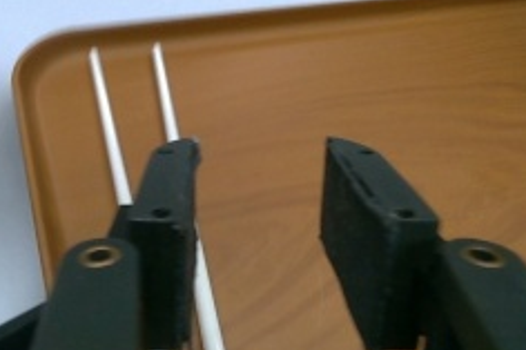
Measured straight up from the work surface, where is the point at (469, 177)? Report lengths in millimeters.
0
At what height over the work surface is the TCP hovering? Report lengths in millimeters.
74
